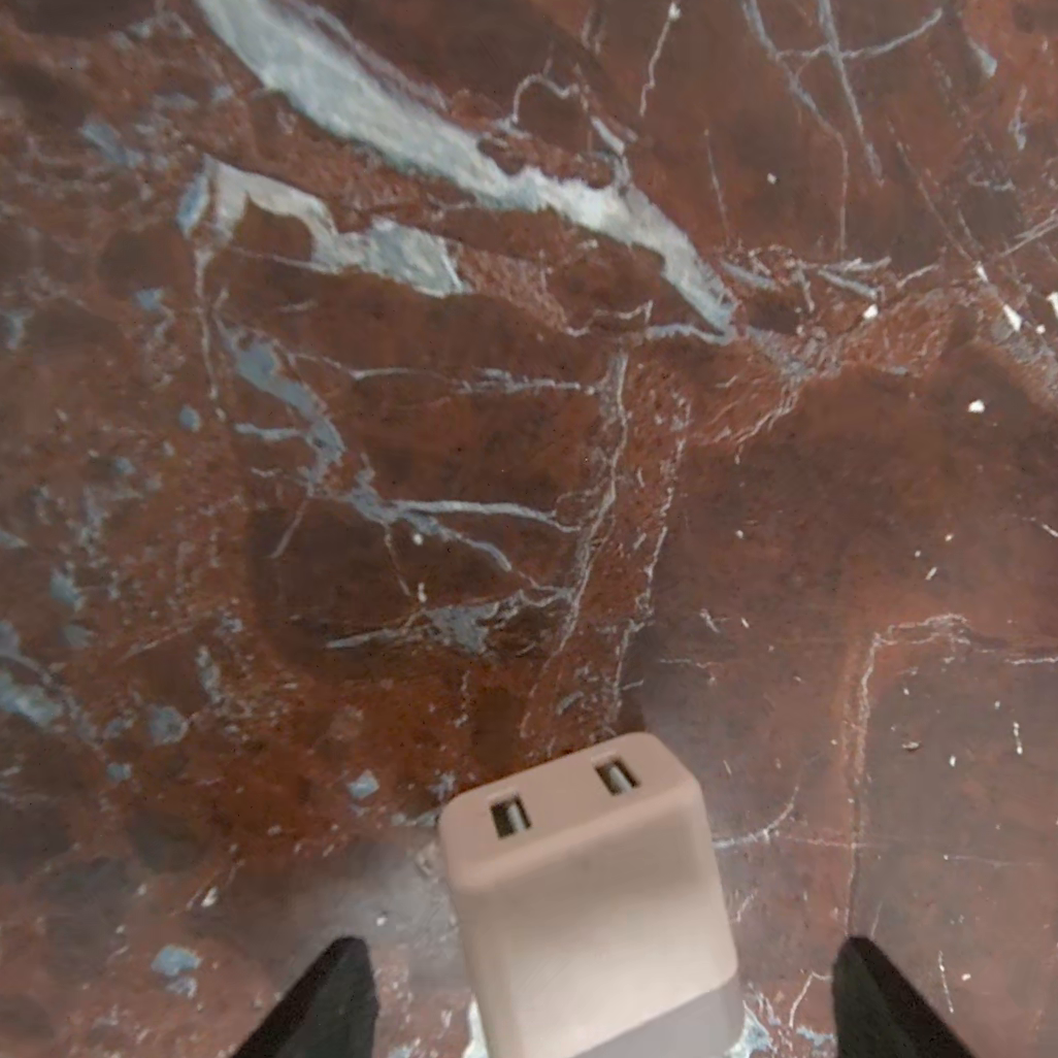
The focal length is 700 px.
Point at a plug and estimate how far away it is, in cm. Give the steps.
Position in the image: (580, 848)
Opposite edges: (467, 967), (724, 903)
Size in pixels = √((724 - 467)² + (967 - 903)²) = 265 px
Actual size ≈ 4.0 cm
Distance from the camera = focal length · actual size / size in pixels = 700 · 4.0 / 265 = 10.6 cm
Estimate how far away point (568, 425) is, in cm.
11.4
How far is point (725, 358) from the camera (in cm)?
12.0
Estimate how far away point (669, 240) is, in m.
0.113
